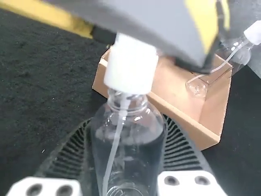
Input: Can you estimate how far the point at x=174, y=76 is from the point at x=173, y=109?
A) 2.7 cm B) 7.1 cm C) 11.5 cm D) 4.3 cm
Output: C
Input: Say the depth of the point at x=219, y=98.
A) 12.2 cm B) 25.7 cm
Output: B
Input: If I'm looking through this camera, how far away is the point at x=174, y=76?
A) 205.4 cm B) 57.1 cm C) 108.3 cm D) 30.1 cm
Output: D
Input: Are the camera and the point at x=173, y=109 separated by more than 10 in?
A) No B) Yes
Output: A
